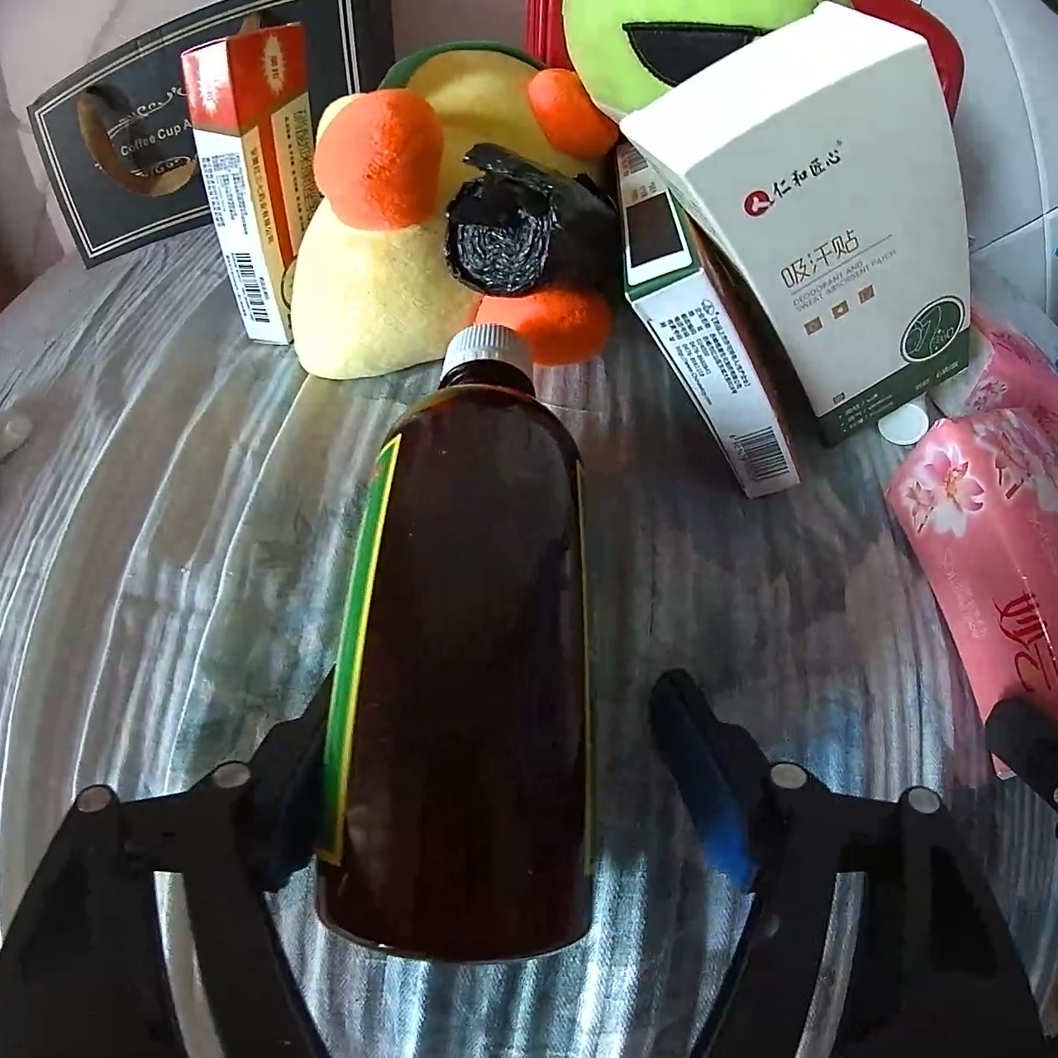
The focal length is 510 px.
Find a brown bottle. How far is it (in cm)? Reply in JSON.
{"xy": [457, 828], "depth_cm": 6.9}
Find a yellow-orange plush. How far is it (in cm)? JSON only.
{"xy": [379, 302], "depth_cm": 13.6}
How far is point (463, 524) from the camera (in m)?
0.092
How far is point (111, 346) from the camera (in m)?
0.199
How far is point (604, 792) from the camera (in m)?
0.106
